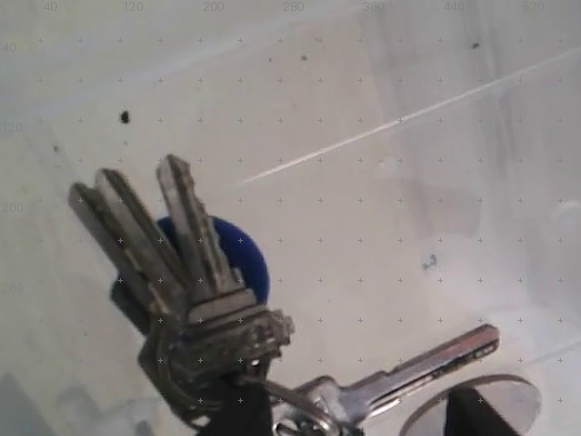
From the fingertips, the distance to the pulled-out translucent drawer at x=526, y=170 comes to 9 inches.
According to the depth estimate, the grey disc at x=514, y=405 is 14 inches from the camera.
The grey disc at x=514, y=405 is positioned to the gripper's right.
